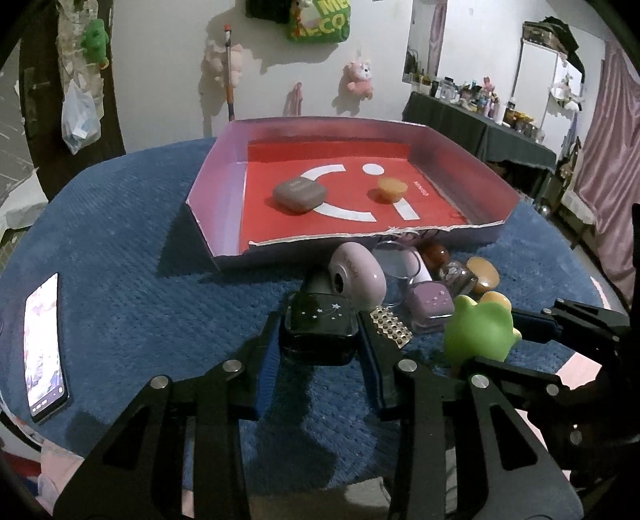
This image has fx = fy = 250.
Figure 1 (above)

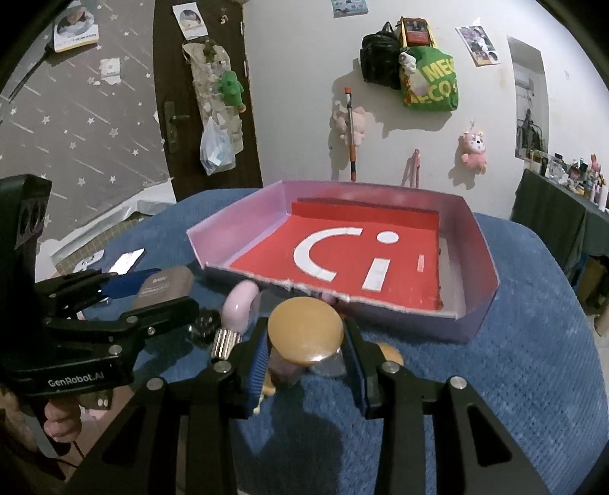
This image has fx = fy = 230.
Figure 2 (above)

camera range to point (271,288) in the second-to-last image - 185 mm
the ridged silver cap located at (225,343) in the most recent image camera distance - 174 mm
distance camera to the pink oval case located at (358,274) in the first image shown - 150 mm
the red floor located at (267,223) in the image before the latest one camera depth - 238 mm
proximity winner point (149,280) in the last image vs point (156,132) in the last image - point (149,280) in the last image
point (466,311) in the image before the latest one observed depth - 108 mm
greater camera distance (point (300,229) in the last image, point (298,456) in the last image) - point (300,229) in the last image
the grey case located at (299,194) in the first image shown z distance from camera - 248 mm
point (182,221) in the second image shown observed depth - 494 mm
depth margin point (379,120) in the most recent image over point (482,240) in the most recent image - 970 mm
